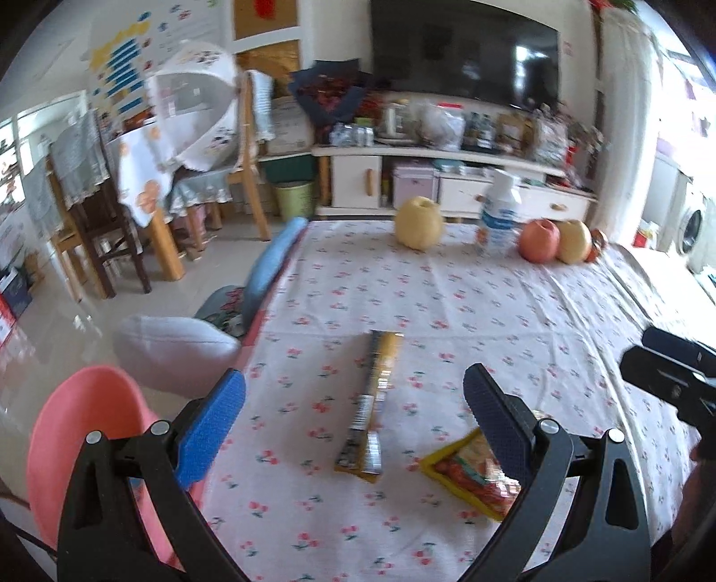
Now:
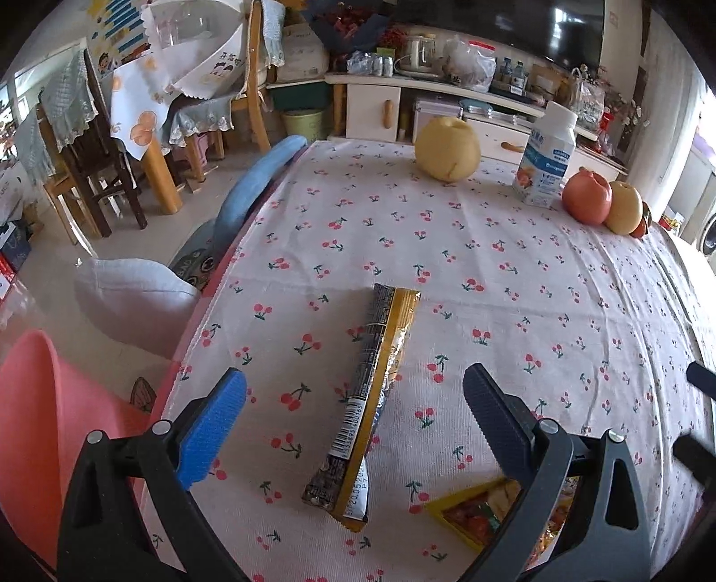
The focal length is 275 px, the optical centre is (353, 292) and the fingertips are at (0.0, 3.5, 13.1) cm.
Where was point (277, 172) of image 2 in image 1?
[288, 250]
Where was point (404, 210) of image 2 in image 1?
[388, 277]
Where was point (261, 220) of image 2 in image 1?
[283, 290]
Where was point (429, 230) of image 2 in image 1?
[406, 290]
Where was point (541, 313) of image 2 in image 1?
[494, 337]
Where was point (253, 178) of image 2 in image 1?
[271, 254]
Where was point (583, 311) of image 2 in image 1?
[531, 331]
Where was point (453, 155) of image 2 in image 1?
[422, 229]
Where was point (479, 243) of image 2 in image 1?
[444, 295]
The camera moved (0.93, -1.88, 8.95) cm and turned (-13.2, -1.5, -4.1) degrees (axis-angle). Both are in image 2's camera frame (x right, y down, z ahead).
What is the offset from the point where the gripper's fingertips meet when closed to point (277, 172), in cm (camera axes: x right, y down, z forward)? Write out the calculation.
In image 1: (288, 250)
Lens distortion: too large to triangulate
Depth: about 29.6 cm
Right of the camera: about -9.1 cm
Down from the camera: about -14.3 cm
From the fingertips = (right, down, depth) - fingertips = (-9.1, -14.3, 29.6) - (0.0, 3.5, 13.1) = (-9.1, -17.8, 16.5) cm
Would closing now pinch that exact spot? no
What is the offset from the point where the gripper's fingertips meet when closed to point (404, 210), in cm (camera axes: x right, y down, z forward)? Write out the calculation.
In image 1: (388, 277)
Lens distortion: small
With the camera's turn undone = (388, 277) rotated by (13.2, 1.5, 4.1) degrees = (400, 214)
Shift in x = 400 - 404 = -4 px, too small to triangulate
Depth: about 25.5 cm
Right of the camera: about 4.9 cm
Down from the camera: about -8.0 cm
From the fingertips = (right, down, depth) - fingertips = (4.9, -8.0, 25.5) - (0.0, 3.5, 13.1) = (4.9, -11.5, 12.4) cm
Would closing now pinch that exact spot? no
